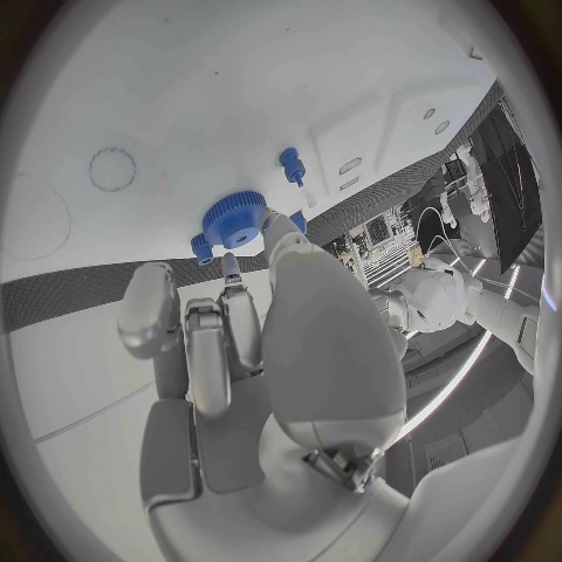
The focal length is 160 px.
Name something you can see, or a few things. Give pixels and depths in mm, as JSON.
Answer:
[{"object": "gear", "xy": [234, 218], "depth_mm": 118}]

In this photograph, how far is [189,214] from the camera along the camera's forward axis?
11.0cm

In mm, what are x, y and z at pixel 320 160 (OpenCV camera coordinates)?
(38, -83, 118)

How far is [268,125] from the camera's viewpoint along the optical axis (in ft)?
0.236

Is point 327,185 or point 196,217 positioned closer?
point 196,217

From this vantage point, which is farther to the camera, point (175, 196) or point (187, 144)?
point (175, 196)

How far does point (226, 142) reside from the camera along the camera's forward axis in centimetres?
7.1

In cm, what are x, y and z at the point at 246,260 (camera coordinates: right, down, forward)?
(-6.1, -3.6, 32.9)

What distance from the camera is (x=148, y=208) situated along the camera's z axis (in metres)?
0.079

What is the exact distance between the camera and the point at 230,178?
98 millimetres

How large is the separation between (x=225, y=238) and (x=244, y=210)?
0.024 metres

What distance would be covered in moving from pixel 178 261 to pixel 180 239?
5.4 centimetres

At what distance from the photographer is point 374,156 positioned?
12.8cm

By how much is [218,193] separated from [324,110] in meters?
0.086

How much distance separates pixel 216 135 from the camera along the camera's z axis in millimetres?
64

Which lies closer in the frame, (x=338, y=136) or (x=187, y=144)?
(x=187, y=144)

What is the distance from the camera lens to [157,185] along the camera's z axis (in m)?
0.070
